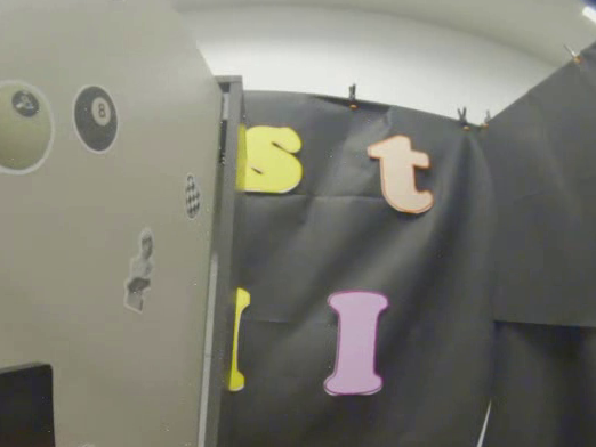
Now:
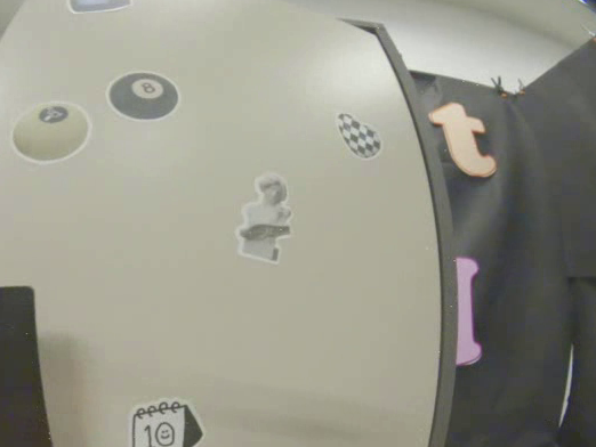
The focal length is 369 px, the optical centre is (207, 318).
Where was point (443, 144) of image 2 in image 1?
[376, 178]
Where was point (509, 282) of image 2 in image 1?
[425, 320]
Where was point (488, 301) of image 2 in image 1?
[396, 337]
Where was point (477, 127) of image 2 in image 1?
[421, 161]
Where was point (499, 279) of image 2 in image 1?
[412, 317]
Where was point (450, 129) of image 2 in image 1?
[388, 163]
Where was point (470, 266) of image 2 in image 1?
[379, 301]
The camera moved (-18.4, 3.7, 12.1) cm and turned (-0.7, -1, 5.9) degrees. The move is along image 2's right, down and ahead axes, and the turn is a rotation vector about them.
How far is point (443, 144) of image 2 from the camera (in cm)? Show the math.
Same point in image 1: (376, 178)
Lens distortion: too large to triangulate
Estimated depth: about 66.2 cm
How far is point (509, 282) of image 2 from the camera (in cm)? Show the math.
Same point in image 1: (425, 320)
Lens distortion: too large to triangulate
Estimated depth: about 65.0 cm
